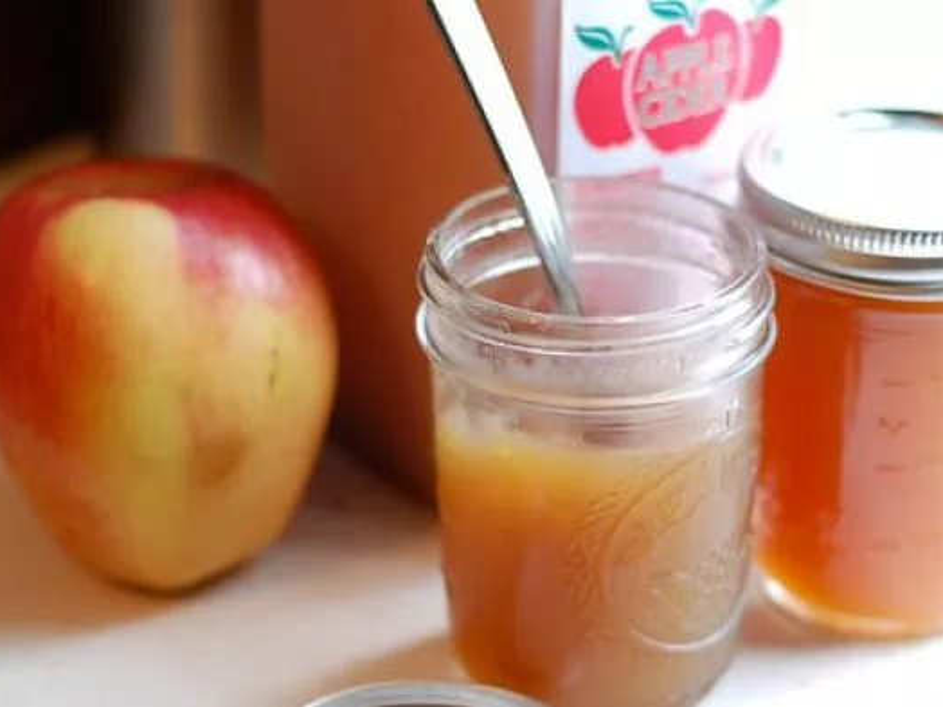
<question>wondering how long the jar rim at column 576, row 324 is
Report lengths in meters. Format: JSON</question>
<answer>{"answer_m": 0.070}</answer>
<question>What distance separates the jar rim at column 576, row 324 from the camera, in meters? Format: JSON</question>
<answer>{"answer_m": 0.560}</answer>
